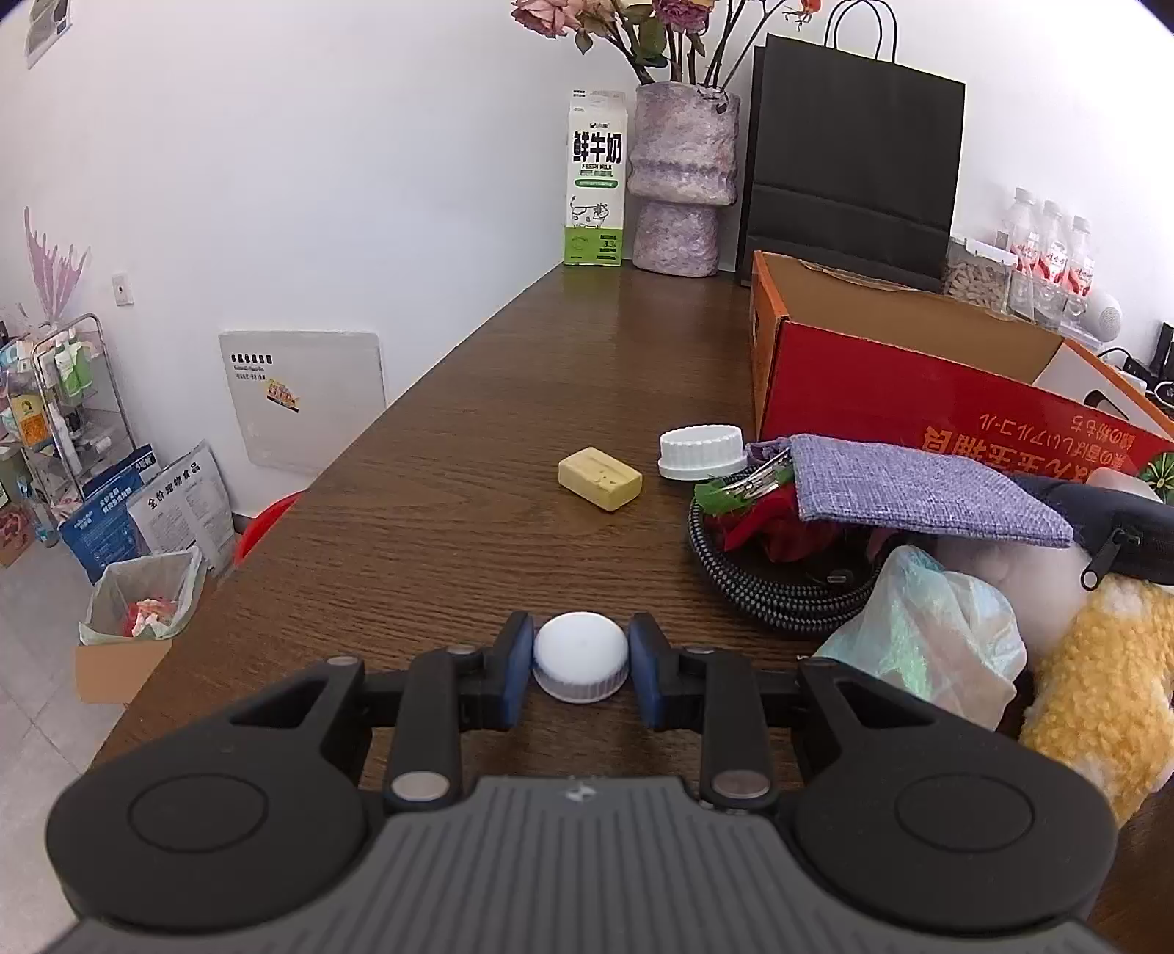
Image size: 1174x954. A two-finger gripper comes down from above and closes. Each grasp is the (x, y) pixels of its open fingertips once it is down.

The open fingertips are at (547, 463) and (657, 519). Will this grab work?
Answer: Yes

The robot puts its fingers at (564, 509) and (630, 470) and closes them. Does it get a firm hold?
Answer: Yes

